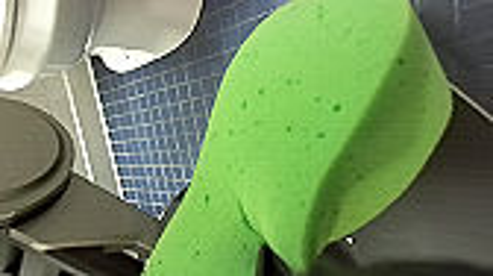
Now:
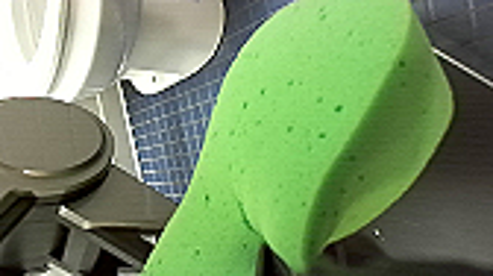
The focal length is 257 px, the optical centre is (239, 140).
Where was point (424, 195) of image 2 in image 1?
[399, 205]
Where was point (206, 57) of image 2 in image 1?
[183, 36]
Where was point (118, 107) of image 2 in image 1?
[88, 85]
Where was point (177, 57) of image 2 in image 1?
[151, 34]
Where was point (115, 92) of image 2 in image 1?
[84, 68]
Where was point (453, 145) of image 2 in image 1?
[432, 158]
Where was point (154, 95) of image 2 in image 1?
[124, 74]
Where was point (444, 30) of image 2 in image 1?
[428, 28]
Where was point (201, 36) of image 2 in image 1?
[178, 13]
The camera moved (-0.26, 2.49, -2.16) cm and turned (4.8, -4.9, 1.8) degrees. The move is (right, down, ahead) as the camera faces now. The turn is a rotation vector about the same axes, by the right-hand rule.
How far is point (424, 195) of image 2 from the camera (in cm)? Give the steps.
In image 1: (399, 205)
Lens distortion: small
With the camera's turn undone = (399, 205) rotated by (-4.8, 4.9, -1.8) degrees = (439, 227)
Parallax in y = 227 − 195 = 32 px
Pixels from centre = 227 − 140 = 87 px
Depth = (focal length × move down − pixels from centre × move ahead) / parallax = (257 × 2.49 − 87 × (-2.16)) / 32 = (639.93 − (-187.92)) / 32 = 827.85 / 32 = 25.9 cm
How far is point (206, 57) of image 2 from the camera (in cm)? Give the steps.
In image 1: (183, 36)
Lens distortion: small
With the camera's turn undone = (183, 36) rotated by (-4.8, 4.9, -1.8) degrees = (204, 63)
Parallax in y = 63 − 57 = 6 px, too small to triangulate
Depth ≈ 79.4 cm
